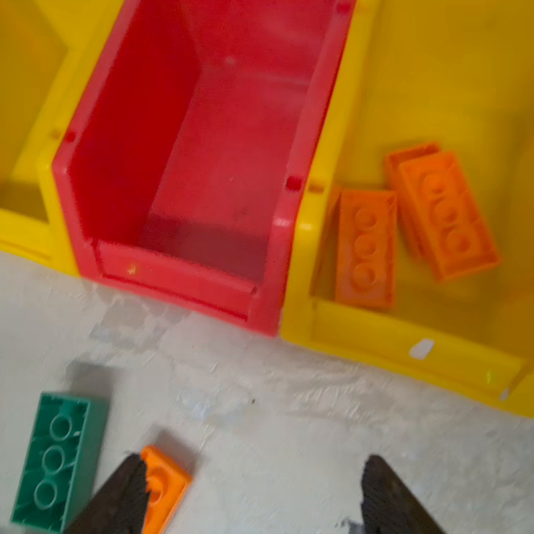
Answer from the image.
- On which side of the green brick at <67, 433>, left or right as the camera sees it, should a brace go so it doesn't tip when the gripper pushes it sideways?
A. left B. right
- A
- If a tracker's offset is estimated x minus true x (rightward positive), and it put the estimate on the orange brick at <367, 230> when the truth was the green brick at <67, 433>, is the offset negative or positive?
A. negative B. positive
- B
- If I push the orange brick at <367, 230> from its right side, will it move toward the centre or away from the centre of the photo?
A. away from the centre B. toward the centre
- B
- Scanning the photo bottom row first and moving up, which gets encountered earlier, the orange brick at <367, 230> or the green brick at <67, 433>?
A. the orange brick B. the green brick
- B
